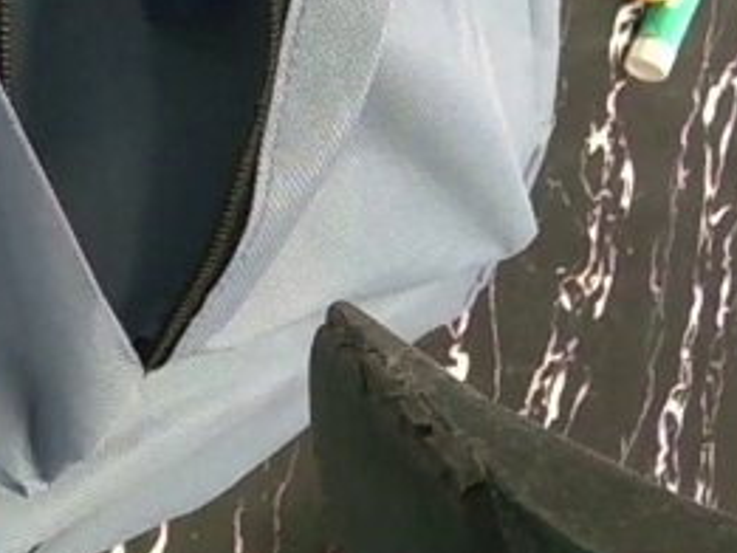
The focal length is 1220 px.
Q1. Estimate the distance between the camera and the surface at (529, 55). (Unit: metres) Just the number.
A1. 0.392

Q2. Identify the one closer to the camera: the surface at (388, 292) or the surface at (444, 328).
A2. surface at (388, 292)

Q3. At what distance from the camera does the surface at (57, 159) appear in metres? Just the number.
A3. 0.253

Q4. I want to know how far the surface at (26, 162) is from the camera. (Unit: metres) Just the number.
A4. 0.212

Q5. Camera distance of the surface at (139, 170) in metres? Just the number.
A5. 0.254

Q6. If I'm looking through this camera, how far away is the surface at (588, 263) in metres? Just the number.
A6. 0.616

Q7. What is the Euclidean distance between the surface at (139, 170) and the surface at (26, 162) in metres? Just the number.
A7. 0.045

Q8. Please give distance of the surface at (388, 292) from the surface at (57, 159). (Unit: metres) Just the number.
A8. 0.119

